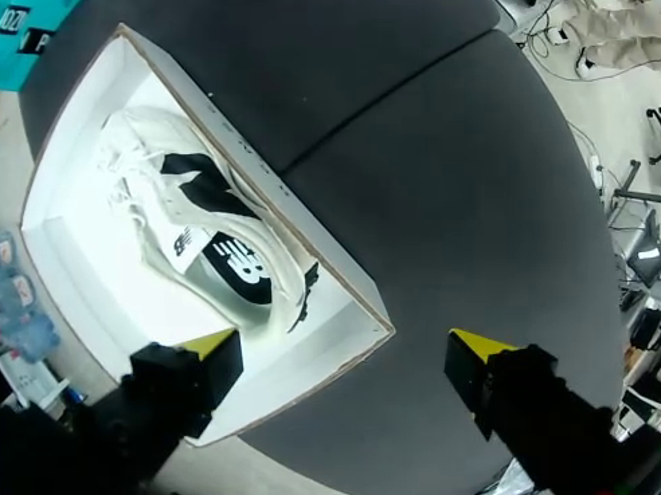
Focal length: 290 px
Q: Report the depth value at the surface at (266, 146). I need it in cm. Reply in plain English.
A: The depth of the surface at (266, 146) is 27.4 cm.
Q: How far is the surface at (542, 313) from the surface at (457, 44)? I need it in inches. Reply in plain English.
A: A straight line from the surface at (542, 313) to the surface at (457, 44) would be 15.1 in long.
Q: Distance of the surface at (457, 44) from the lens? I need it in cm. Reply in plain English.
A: The distance between the lens and the surface at (457, 44) is 24.2 cm.
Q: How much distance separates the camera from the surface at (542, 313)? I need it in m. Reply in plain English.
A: Seen from the camera, the surface at (542, 313) lies at a depth of 0.325 m.
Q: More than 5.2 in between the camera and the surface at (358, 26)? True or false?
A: True
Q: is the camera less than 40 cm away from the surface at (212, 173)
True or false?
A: True
